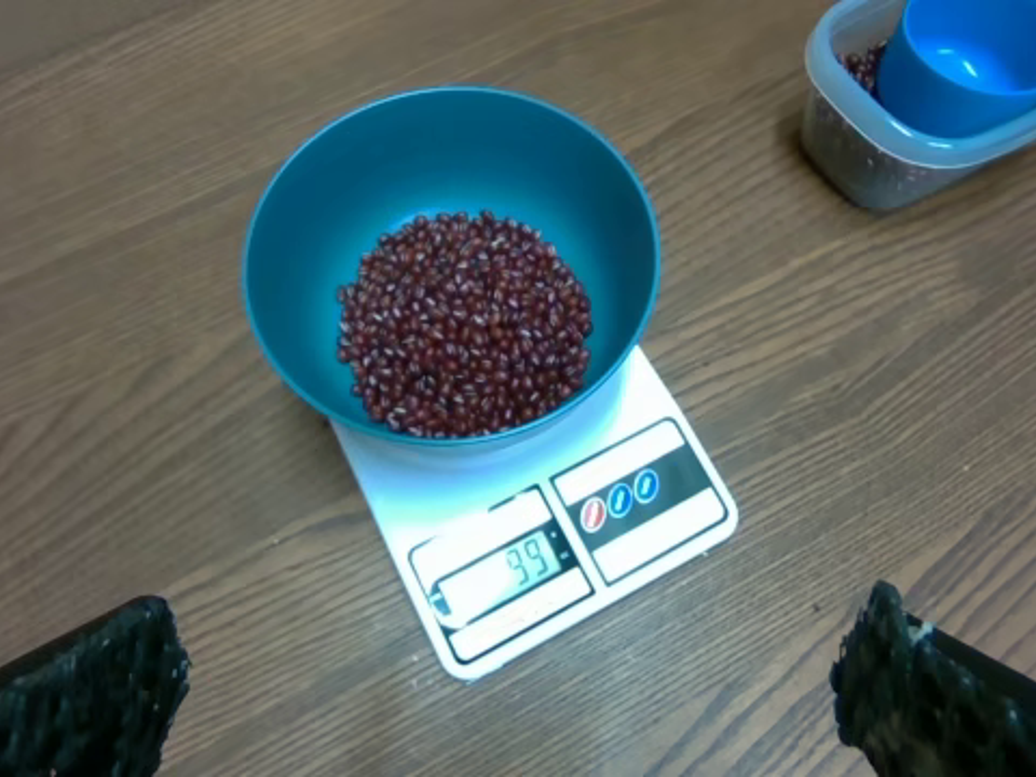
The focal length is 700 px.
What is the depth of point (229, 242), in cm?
40.8
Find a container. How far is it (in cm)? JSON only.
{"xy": [883, 162], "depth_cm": 36.8}
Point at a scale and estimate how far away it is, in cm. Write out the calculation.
Position in the image: (534, 525)
Edge pixels: (394, 558), (680, 415)
Size in pixels = √((680 - 394)² + (558 - 415)²) = 320 px
Real size ≈ 15.1 cm
Distance from the camera = focal length × real size / size in pixels = 700 × 15.1 / 320 = 33.0 cm
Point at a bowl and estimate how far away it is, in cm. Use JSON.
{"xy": [452, 150], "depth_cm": 33.8}
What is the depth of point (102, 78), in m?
0.459
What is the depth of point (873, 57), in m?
0.412
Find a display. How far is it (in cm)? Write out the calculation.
Position in the image: (519, 564)
Edge pixels: (449, 603), (550, 550)
Size in pixels = √((550 - 449)² + (603 - 550)²) = 114 px
Real size ≈ 5.1 cm
Distance from the camera = focal length × real size / size in pixels = 700 × 5.1 / 114 = 31.3 cm
